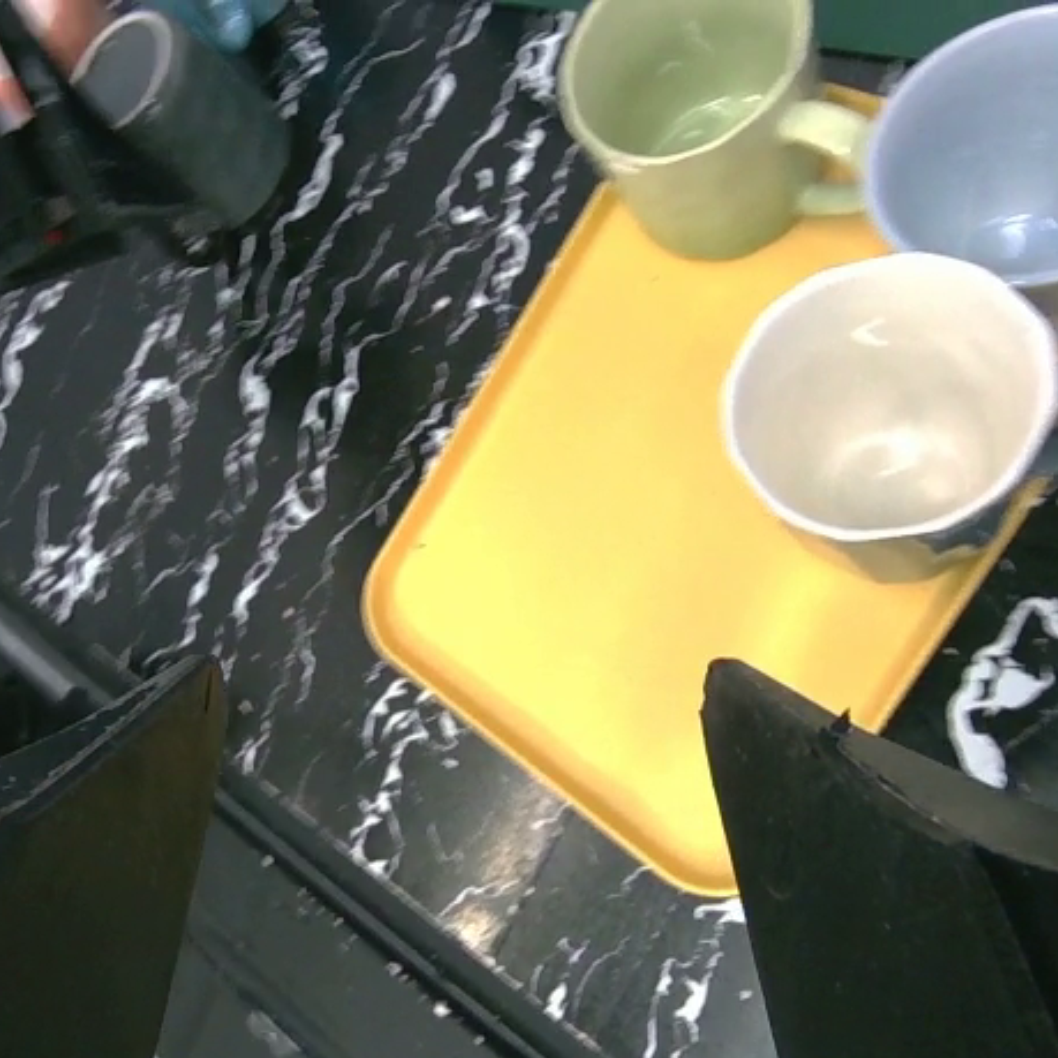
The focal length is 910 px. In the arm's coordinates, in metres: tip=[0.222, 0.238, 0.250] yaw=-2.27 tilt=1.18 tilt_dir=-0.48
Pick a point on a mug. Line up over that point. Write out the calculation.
Mug: at (902, 390)
Where the gripper would land: (754, 743)
Gap right in the image ≈ 0.069 m
Gap up in the image ≈ 0.108 m
Image right, in the arm's axes = (cos(yaw), sin(yaw)) = (cos(-2.27), sin(-2.27)) = (-0.644, -0.765)
Image up, in the arm's axes = (-sin(yaw), cos(yaw)) = (0.765, -0.644)
Move = gap right * image right + gap up * image up = 0.069 * (-0.644, -0.765) + 0.108 * (0.765, -0.644) = (0.038, -0.122) m
New position = tip + move = (0.222, 0.238) + (0.038, -0.122) = (0.260, 0.116) m
Distance to move = sqrt(0.038^2 + (-0.122)^2) = 0.128 m
Already lined up (within 0.02 m)? 0.128 >= 0.02, so no
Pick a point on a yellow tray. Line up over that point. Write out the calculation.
Yellow tray: at (584, 552)
Where the gripper would land: (754, 743)
Gap right in the image ≈ -0.064 m
Gap up in the image ≈ 0.084 m
Image right, in the arm's axes = (cos(yaw), sin(yaw)) = (cos(-2.27), sin(-2.27)) = (-0.644, -0.765)
Image up, in the arm's axes = (-sin(yaw), cos(yaw)) = (0.765, -0.644)
Move = gap right * image right + gap up * image up = -0.064 * (-0.644, -0.765) + 0.084 * (0.765, -0.644) = (0.105, -0.005) m
New position = tip + move = (0.222, 0.238) + (0.105, -0.005) = (0.327, 0.233) m
Distance to move = sqrt(0.105^2 + (-0.005)^2) = 0.105 m
Already lined up (within 0.02 m)? 0.105 >= 0.02, so no
